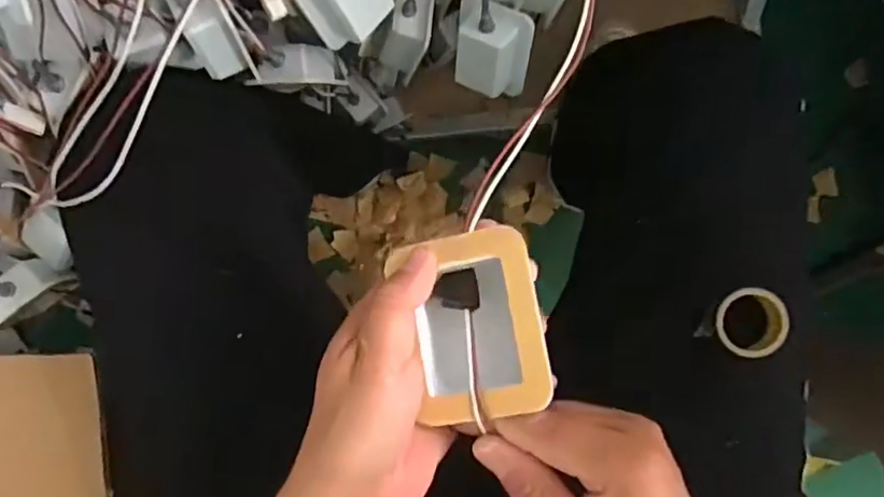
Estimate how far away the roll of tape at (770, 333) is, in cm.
35.9
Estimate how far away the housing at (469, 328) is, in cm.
28.7
